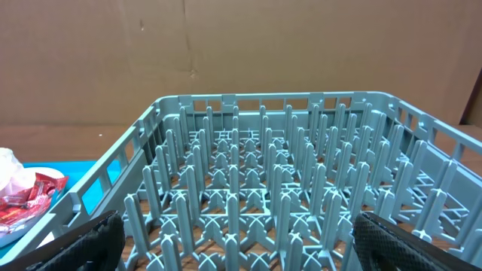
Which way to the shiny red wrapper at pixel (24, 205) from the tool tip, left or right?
left
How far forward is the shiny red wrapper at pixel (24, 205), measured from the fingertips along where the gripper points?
~17.7 centimeters
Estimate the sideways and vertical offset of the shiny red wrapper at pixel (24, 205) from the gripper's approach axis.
28.4 centimeters left / 14.7 centimeters down
